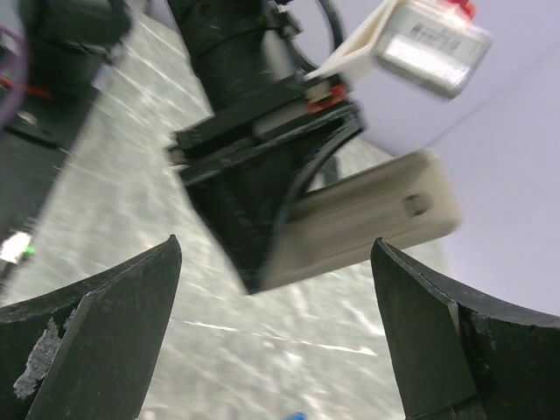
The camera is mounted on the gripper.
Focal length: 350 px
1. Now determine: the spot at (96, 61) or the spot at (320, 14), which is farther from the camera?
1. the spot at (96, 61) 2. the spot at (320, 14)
2. the spot at (320, 14)
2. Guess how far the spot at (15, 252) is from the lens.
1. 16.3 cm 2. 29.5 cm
2. 29.5 cm
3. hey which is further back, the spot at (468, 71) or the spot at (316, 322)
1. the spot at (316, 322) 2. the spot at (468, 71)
1. the spot at (316, 322)
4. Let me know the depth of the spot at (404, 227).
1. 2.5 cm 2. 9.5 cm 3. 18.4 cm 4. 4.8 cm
3. 18.4 cm
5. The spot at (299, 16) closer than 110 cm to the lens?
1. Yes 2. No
1. Yes
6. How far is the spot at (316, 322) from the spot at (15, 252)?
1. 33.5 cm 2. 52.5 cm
1. 33.5 cm
